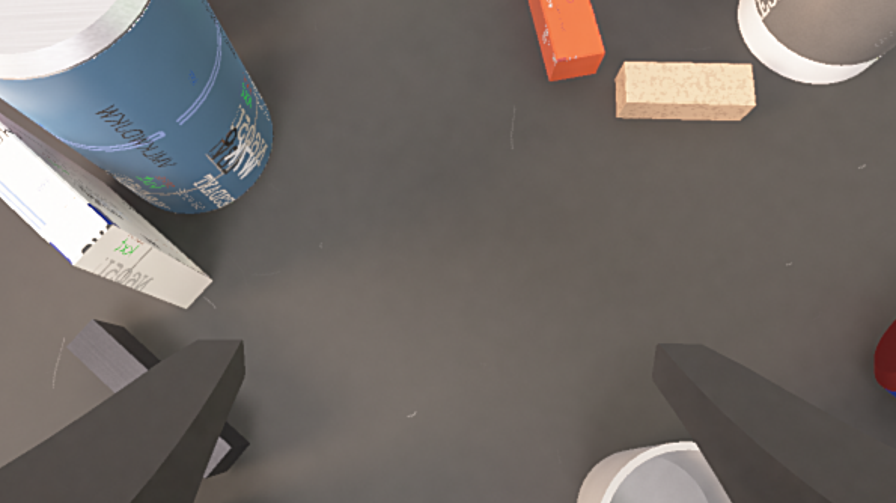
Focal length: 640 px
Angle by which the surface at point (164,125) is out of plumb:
0°
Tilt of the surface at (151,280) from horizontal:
90°
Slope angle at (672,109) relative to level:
88°
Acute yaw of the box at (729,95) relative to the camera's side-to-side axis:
2°
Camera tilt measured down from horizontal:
76°
